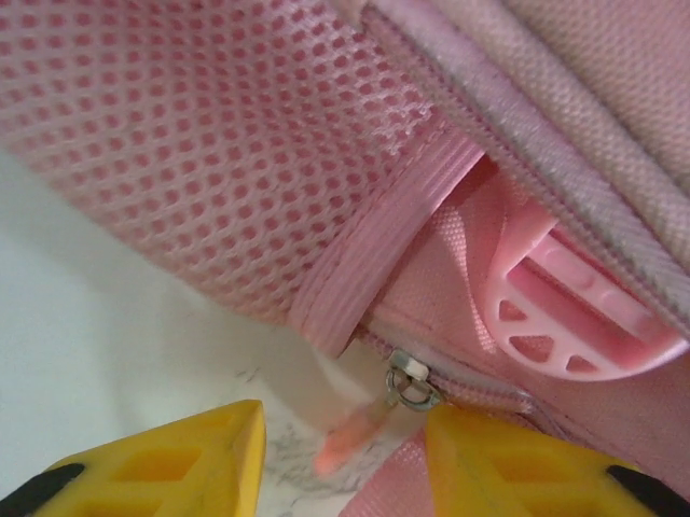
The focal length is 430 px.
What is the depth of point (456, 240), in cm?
8.2
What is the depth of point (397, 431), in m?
0.097
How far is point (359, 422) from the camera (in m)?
0.098
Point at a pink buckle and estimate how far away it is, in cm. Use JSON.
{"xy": [559, 317], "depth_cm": 7.0}
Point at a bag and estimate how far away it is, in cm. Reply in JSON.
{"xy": [442, 182], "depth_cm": 7.6}
